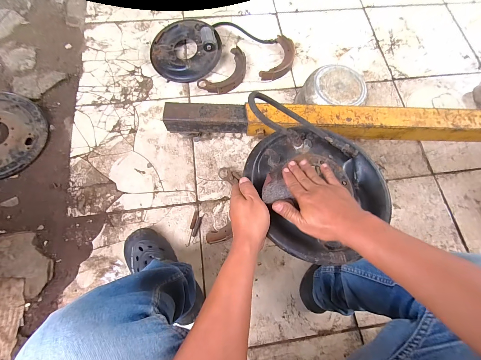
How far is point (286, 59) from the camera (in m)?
0.890
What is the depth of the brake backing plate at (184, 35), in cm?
87.9
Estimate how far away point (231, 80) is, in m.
0.861
